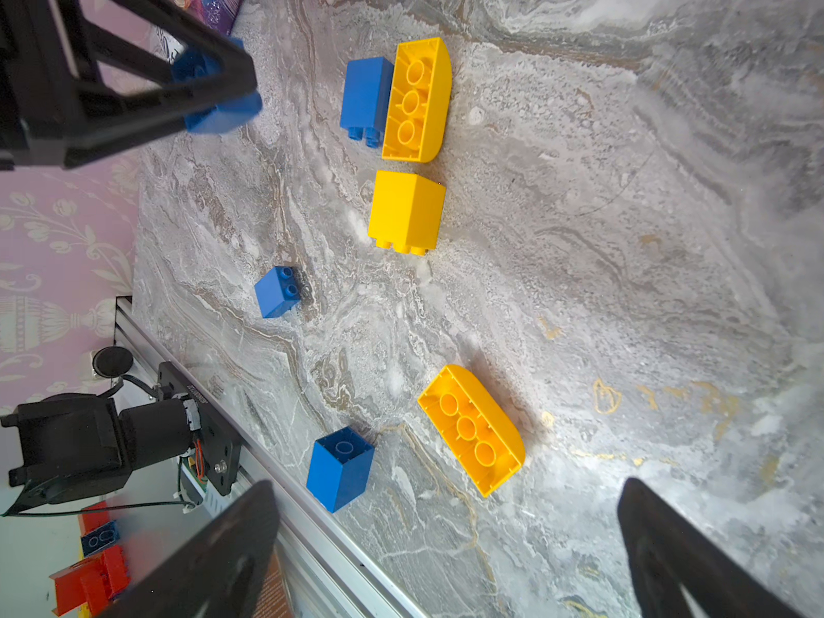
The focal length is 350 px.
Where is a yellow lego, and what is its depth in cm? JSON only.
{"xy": [474, 426], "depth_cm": 19.7}
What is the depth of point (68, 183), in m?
0.492
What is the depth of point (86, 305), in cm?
54.9
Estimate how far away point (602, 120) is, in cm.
17.4
